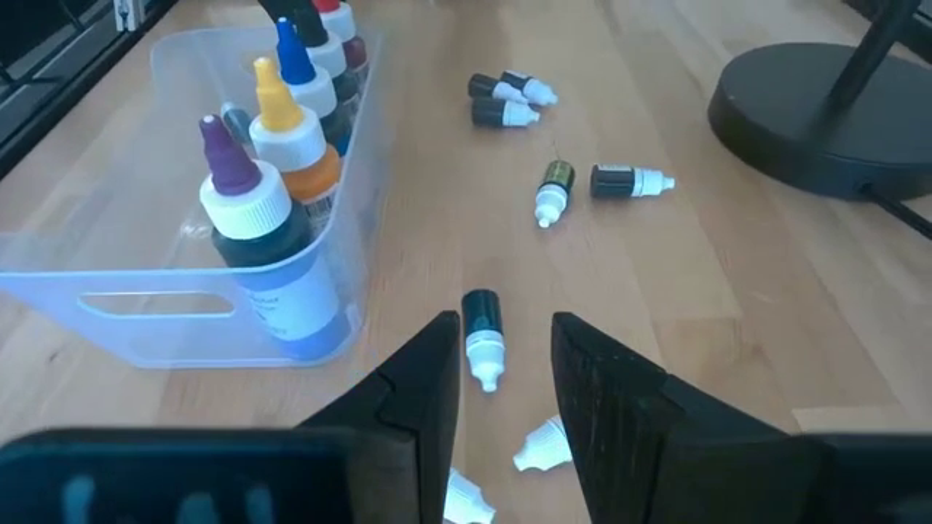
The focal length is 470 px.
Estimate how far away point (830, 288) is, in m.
0.242
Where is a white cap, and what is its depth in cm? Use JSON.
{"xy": [545, 453], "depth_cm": 18.2}
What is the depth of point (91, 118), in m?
0.384
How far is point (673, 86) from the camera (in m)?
0.375
